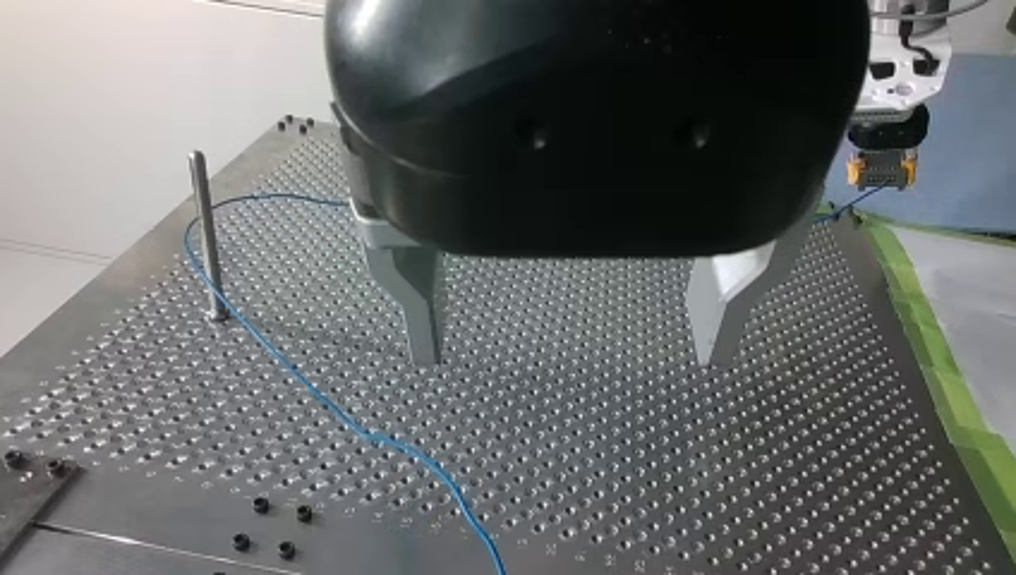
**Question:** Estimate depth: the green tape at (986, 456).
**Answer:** Seen from the camera, the green tape at (986, 456) lies at a depth of 621 mm.

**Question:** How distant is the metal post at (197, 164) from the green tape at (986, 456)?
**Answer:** Measured point to point, the green tape at (986, 456) and the metal post at (197, 164) are 692 mm apart.

